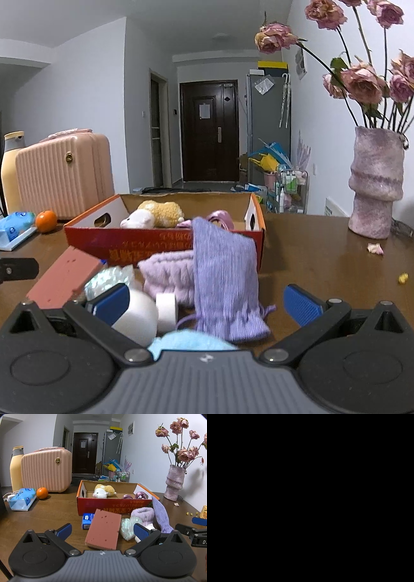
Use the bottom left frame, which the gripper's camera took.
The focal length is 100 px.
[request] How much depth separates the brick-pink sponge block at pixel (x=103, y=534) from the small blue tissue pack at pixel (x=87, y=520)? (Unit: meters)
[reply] 0.060
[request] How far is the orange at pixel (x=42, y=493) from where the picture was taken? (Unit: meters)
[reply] 0.394
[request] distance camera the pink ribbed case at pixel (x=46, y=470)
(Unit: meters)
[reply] 0.418
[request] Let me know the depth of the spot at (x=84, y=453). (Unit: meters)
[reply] 4.224
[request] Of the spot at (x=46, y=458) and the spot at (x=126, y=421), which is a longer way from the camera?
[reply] spot at (x=126, y=421)
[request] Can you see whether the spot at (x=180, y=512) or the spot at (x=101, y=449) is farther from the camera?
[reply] spot at (x=101, y=449)
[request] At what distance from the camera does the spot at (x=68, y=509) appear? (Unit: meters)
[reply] 0.363
